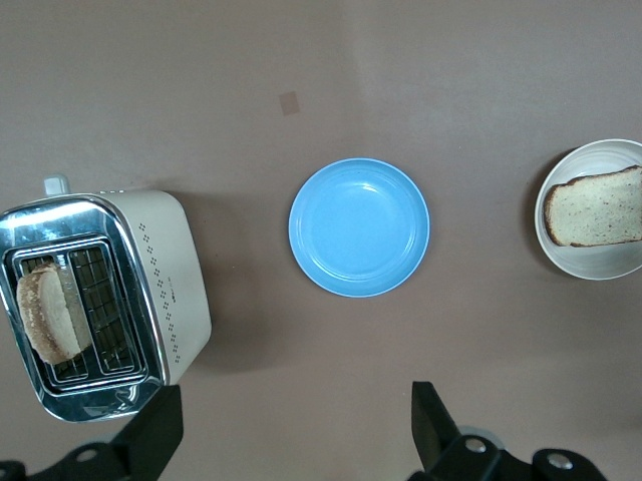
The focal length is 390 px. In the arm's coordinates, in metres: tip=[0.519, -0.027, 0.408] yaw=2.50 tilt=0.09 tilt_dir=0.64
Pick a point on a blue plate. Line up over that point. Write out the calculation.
Blue plate: pixel (359, 219)
Where the gripper would land: (324, 237)
Offset right in the image ≈ 0.051 m
Offset up in the image ≈ 0.026 m
Image right, in the arm's axes = (cos(yaw), sin(yaw)) = (cos(2.50), sin(2.50)) = (-0.801, 0.598)
Image up, in the arm's axes = (-sin(yaw), cos(yaw)) = (-0.598, -0.801)
Move = offset right * image right + offset up * image up = 0.051 * (-0.801, 0.598) + 0.026 * (-0.598, -0.801) = (-0.056, 0.010) m
Goal = tip + move = (0.519, -0.027) + (-0.056, 0.010) = (0.463, -0.017) m
Length of the move = sqrt((-0.056)^2 + 0.010^2) = 0.057 m
Lined up before moving (within 0.02 m)? 0.057 >= 0.02, so no
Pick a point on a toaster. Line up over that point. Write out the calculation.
Toaster: pixel (121, 246)
Where the gripper would land: (324, 237)
Offset right in the image ≈ -0.204 m
Offset up in the image ≈ 0.024 m (measured parallel to the ground, though from here the point appears below the landing spot)
Image right, in the arm's axes = (cos(yaw), sin(yaw)) = (cos(2.50), sin(2.50)) = (-0.801, 0.598)
Image up, in the arm's axes = (-sin(yaw), cos(yaw)) = (-0.598, -0.801)
Move = offset right * image right + offset up * image up = -0.204 * (-0.801, 0.598) + 0.024 * (-0.598, -0.801) = (0.149, -0.141) m
Goal = tip + move = (0.519, -0.027) + (0.149, -0.141) = (0.668, -0.168) m
Length of the move = sqrt(0.149^2 + (-0.141)^2) = 0.205 m
Lined up before moving (within 0.02 m)? 0.205 >= 0.02, so no
